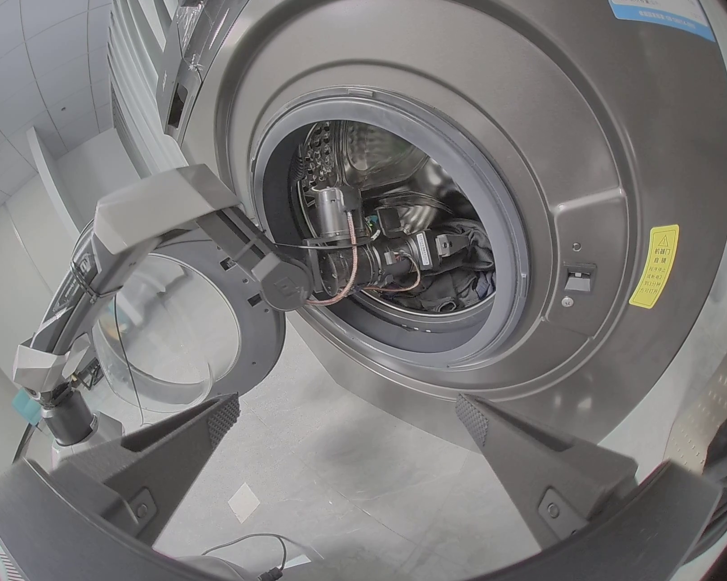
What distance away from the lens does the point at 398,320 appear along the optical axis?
37.2cm

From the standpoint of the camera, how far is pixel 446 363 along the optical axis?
0.864ft

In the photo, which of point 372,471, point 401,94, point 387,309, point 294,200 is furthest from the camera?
point 372,471

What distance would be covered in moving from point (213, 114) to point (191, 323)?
0.34 m

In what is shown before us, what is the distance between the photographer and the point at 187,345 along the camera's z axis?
0.37m

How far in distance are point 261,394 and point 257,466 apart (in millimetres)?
267

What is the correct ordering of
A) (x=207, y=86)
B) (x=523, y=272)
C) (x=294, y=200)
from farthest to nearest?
(x=294, y=200)
(x=207, y=86)
(x=523, y=272)

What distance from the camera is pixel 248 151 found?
0.22 metres

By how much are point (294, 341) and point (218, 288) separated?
63.8 centimetres

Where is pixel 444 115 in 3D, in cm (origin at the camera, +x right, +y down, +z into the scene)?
(4.7, -9.7, 10.8)

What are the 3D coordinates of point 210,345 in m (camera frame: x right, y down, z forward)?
(-0.286, 0.107, 0.383)

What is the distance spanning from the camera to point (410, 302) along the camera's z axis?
0.40 metres

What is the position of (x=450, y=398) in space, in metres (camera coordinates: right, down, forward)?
(0.125, 0.154, 0.311)

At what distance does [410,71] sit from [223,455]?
0.94m

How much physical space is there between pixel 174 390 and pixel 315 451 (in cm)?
37.8

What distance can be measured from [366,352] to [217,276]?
0.896ft

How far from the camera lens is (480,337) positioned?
0.675ft

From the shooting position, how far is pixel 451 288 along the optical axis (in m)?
0.36

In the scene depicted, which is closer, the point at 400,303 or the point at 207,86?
the point at 207,86

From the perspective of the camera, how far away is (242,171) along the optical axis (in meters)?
0.25

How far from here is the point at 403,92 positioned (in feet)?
0.36

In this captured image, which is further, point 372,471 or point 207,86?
point 372,471
